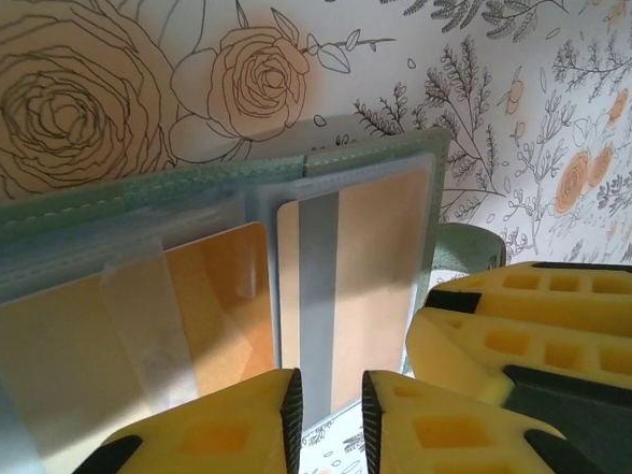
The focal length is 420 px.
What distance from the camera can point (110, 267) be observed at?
76mm

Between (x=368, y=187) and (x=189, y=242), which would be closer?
(x=189, y=242)

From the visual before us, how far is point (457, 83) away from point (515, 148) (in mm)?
61

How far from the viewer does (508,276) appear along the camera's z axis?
13.0 cm

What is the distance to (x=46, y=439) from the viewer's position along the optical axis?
0.264 ft

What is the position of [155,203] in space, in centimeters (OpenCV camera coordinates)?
(-3.3, -0.7, 8.7)

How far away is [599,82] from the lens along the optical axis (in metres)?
0.217

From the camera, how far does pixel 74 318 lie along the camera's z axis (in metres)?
0.075

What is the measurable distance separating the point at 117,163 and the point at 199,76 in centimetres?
2.5

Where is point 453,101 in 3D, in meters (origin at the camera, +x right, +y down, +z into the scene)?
(0.048, -0.048, 0.146)

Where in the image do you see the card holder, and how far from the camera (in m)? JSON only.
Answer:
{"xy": [139, 191], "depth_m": 0.086}

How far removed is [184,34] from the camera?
0.084 metres

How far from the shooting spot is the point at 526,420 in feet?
0.213

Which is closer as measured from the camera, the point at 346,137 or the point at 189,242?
the point at 189,242

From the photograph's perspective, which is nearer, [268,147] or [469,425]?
[469,425]

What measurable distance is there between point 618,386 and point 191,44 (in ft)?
0.361

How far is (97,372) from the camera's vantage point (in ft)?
0.268

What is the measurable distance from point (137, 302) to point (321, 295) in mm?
54
